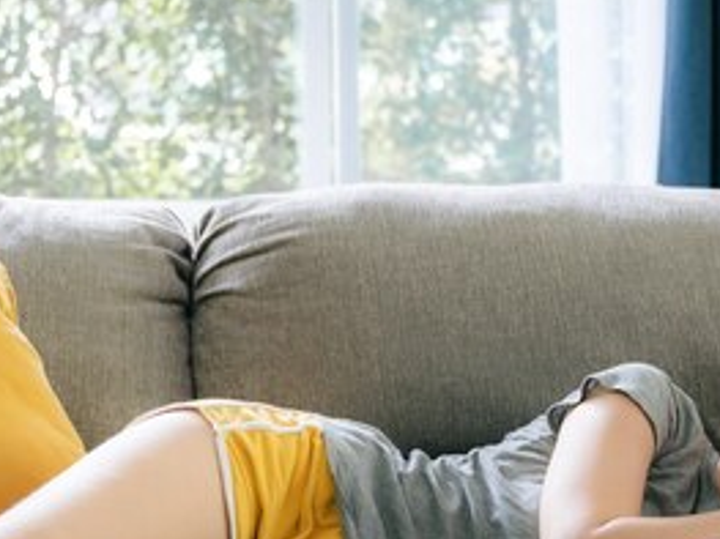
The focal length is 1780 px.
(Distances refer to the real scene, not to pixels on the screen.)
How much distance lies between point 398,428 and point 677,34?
1.40 m

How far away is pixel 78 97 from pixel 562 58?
0.93 m

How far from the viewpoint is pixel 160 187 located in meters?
3.43

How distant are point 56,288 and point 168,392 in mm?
192

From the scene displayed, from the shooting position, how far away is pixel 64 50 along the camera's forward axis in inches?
135

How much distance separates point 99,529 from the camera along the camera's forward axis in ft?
5.56

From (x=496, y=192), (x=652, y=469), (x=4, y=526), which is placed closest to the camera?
(x=4, y=526)

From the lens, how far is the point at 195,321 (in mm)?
2334

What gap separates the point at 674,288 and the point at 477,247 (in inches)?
10.1

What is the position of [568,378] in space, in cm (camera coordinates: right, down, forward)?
(26, 14, 221)

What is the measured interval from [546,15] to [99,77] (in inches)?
34.5

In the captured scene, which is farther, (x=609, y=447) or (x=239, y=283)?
(x=239, y=283)

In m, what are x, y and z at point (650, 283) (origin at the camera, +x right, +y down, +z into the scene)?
(0.37, 0.02, 2.27)

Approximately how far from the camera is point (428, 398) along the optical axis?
2.20m

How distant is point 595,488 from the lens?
6.03 ft

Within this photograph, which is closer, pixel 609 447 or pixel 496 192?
pixel 609 447

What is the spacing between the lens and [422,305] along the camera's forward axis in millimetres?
2238

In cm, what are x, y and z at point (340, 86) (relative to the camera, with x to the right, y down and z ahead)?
(-4, -35, 345)

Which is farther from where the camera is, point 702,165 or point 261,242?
point 702,165

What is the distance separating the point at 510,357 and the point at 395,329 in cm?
15

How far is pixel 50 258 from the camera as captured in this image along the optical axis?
89.4 inches

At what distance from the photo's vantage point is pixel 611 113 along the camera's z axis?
11.1 ft

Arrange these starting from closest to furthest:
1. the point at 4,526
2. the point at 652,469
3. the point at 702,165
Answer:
the point at 4,526 → the point at 652,469 → the point at 702,165
